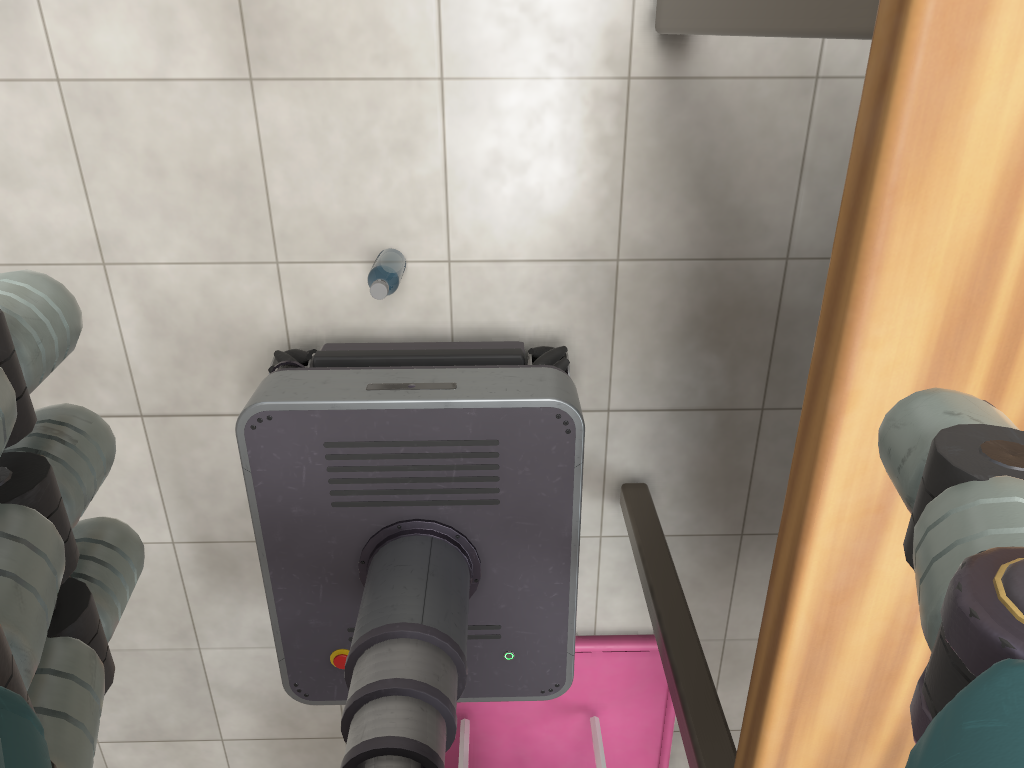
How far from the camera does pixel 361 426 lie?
3.679ft

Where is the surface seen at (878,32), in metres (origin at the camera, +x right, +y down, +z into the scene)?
(0.204, -0.196, 0.411)

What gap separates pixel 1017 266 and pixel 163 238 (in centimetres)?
124.0

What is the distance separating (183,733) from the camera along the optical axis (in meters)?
1.795

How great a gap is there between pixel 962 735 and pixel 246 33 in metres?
1.279

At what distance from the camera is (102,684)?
0.173 meters

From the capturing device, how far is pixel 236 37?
1138 mm

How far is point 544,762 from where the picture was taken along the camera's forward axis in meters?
1.829

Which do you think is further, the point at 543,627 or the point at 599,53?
the point at 543,627

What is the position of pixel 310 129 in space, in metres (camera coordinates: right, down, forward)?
(-0.327, -0.413, 1.198)

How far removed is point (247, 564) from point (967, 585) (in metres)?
1.627

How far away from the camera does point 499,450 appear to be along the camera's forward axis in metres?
1.145

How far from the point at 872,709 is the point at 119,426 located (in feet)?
4.433

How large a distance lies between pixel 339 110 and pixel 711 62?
0.597m

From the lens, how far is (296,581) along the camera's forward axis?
49.04 inches

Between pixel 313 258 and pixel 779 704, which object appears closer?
pixel 779 704

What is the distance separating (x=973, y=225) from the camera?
0.423m

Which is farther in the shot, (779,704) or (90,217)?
(90,217)

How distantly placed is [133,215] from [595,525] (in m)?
1.048

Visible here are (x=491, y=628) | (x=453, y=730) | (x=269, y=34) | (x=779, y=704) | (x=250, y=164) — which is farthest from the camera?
(x=491, y=628)

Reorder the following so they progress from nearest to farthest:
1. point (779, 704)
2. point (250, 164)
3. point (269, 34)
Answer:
point (779, 704) < point (269, 34) < point (250, 164)

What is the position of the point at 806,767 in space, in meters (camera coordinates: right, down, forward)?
(0.248, 0.323, 0.622)

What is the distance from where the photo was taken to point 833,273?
0.469 m
